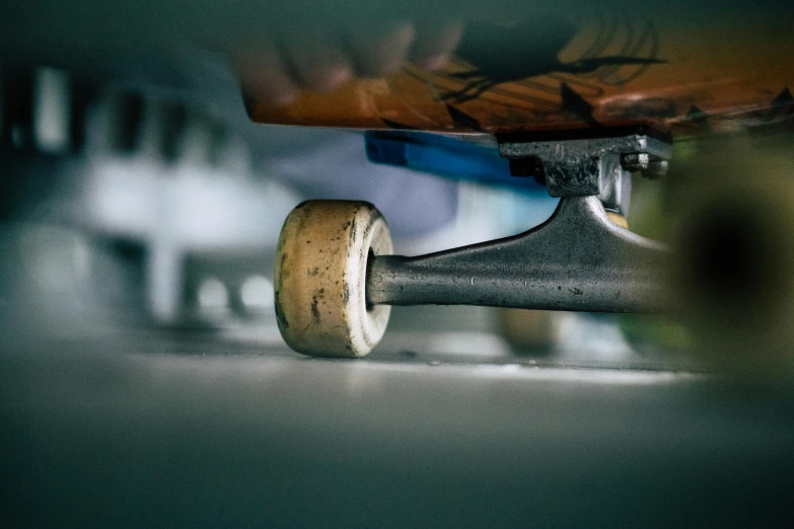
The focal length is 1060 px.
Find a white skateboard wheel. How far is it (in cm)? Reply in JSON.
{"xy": [330, 278], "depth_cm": 35.3}
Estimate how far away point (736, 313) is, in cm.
31.6
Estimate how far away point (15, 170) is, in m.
0.52
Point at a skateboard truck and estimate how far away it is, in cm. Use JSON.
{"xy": [483, 269], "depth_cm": 34.9}
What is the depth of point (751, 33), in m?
0.27
